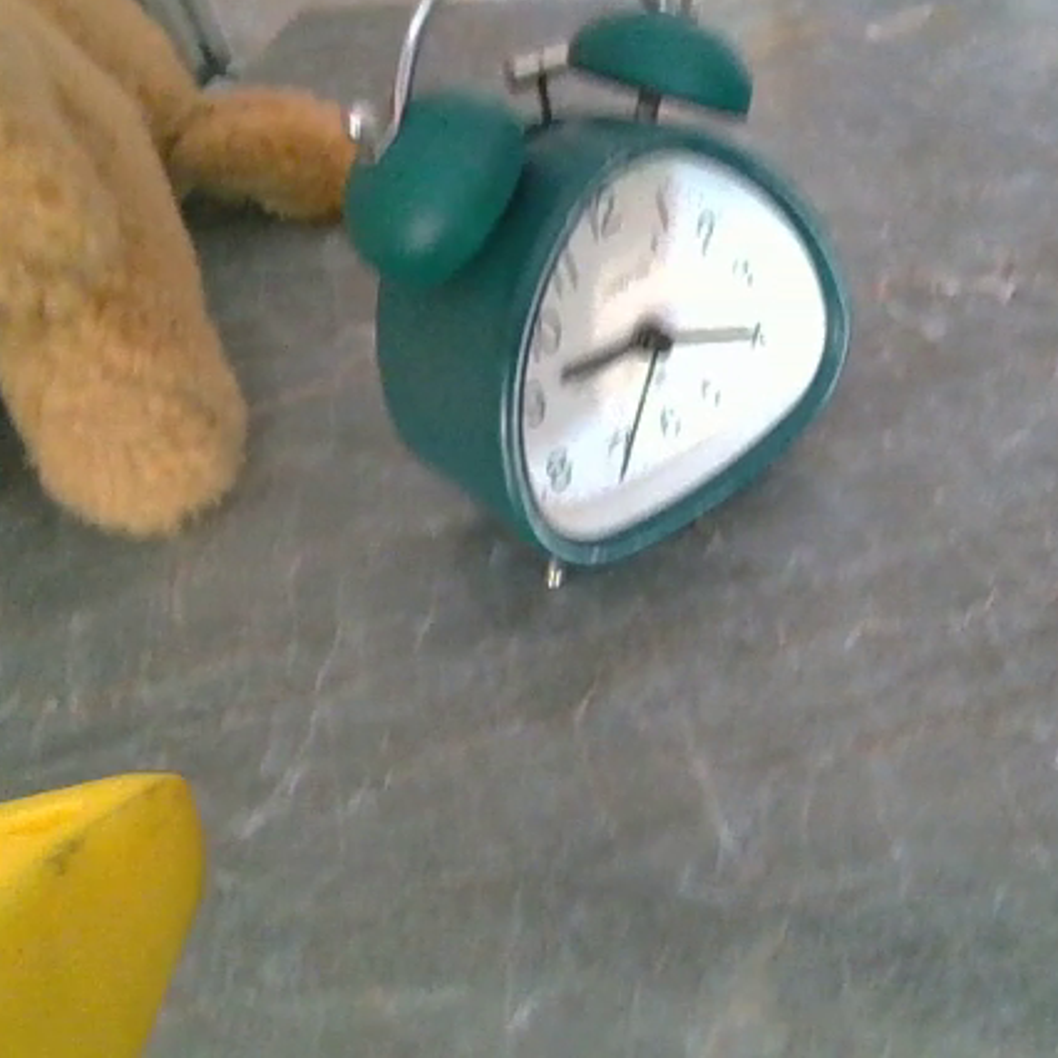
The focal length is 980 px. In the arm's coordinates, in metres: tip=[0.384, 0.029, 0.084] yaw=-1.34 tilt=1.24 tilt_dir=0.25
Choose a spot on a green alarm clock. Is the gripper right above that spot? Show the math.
Green alarm clock: at (612, 341)
Where the gripper would land: (698, 1044)
Error right in the picture ≈ -0.010 m
Error up in the picture ≈ 0.106 m
Picture right, in the arm's axes = (cos(yaw), sin(yaw)) = (cos(-1.34), sin(-1.34)) = (0.229, -0.973)
Picture up, in the arm's axes = (-sin(yaw), cos(yaw)) = (0.973, 0.229)
Move = error right × picture right + error up × picture up = -0.010 × (0.229, -0.973) + 0.106 × (0.973, 0.229) = (0.101, 0.034) m
Goal = tip + move = (0.384, 0.029) + (0.101, 0.034) = (0.485, 0.063) m
Distance to move = √(0.101² + 0.034²) = 0.107 m
Lined up (within 0.02 m)? 0.107 ≥ 0.02, so no
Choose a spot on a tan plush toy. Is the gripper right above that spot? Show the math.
Tan plush toy: at (38, 289)
Where the gripper would land: (698, 1044)
Error right in the picture ≈ -0.123 m
Error up in the picture ≈ 0.118 m
Picture right, in the arm's axes = (cos(yaw), sin(yaw)) = (cos(-1.34), sin(-1.34)) = (0.229, -0.973)
Picture up, in the arm's axes = (-sin(yaw), cos(yaw)) = (0.973, 0.229)
Move = error right × picture right + error up × picture up = -0.123 × (0.229, -0.973) + 0.118 × (0.973, 0.229) = (0.087, 0.147) m
Goal = tip + move = (0.384, 0.029) + (0.087, 0.147) = (0.471, 0.176) m
Distance to move = √(0.087² + 0.147²) = 0.171 m
Lined up (within 0.02 m)? 0.171 ≥ 0.02, so no
